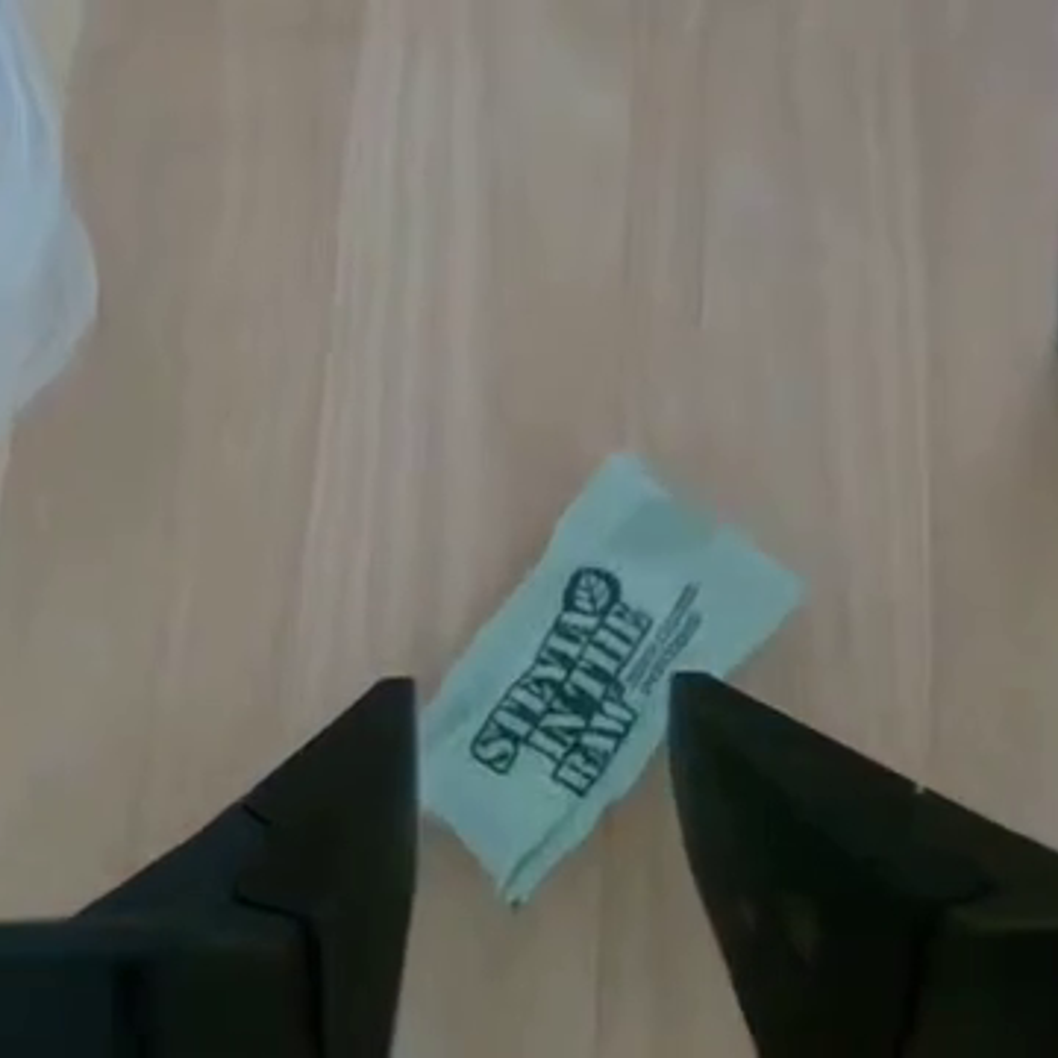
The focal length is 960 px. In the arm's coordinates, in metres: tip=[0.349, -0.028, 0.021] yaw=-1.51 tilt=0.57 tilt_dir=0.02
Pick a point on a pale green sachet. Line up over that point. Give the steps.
Pale green sachet: at (653, 598)
Going straight down, the gripper lands at: (517, 713)
Offset right in the picture ≈ 0.019 m
Offset up in the picture ≈ 0.016 m
Picture right, in the arm's axes = (cos(yaw), sin(yaw)) = (cos(-1.51), sin(-1.51)) = (0.061, -0.998)
Picture up, in the arm's axes = (-sin(yaw), cos(yaw)) = (0.998, 0.061)
Move = offset right × picture right + offset up × picture up = 0.019 × (0.061, -0.998) + 0.016 × (0.998, 0.061) = (0.017, -0.018) m
New position = tip + move = (0.349, -0.028) + (0.017, -0.018) = (0.366, -0.046) m
Length of the move = √(0.017² + (-0.018)²) = 0.025 m
Lined up already (within 0.02 m)? 0.025 ≥ 0.02, so no
